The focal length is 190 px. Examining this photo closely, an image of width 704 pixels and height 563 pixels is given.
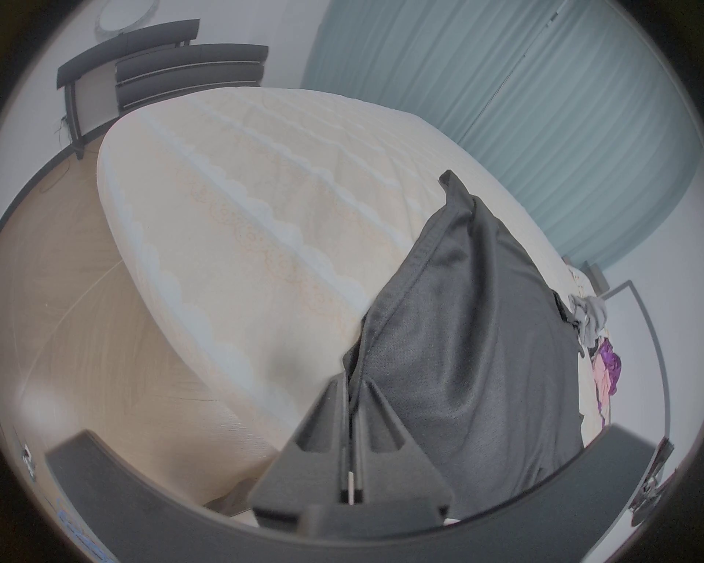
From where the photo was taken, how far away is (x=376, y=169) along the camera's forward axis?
0.676ft

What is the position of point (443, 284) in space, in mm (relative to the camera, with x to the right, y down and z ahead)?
(77, 3, 149)

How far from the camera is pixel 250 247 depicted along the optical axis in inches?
4.14

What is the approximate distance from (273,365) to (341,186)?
0.156 meters

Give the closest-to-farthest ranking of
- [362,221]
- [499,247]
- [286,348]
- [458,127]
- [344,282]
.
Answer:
[286,348], [344,282], [362,221], [499,247], [458,127]

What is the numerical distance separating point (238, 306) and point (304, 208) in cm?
8.6

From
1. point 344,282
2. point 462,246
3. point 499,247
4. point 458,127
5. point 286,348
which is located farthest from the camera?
point 458,127

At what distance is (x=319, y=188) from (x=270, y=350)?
133mm

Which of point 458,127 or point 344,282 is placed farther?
point 458,127

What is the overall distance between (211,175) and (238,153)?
43 millimetres

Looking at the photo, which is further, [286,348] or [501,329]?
[501,329]

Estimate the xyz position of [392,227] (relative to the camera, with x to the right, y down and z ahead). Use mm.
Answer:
(36, -47, 161)

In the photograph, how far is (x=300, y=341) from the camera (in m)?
0.092

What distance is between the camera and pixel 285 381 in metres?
0.080

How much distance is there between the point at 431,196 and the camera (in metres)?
0.229

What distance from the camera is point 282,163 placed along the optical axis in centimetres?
15.3

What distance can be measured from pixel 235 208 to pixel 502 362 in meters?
0.257

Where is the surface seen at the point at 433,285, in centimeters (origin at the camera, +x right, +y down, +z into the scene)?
(6.5, 0.3, 14.3)

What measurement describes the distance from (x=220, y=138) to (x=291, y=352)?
0.720 ft

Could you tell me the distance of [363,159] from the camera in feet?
0.680

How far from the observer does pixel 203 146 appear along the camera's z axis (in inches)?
5.09

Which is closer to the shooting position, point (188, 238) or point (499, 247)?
point (188, 238)

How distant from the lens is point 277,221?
121 millimetres
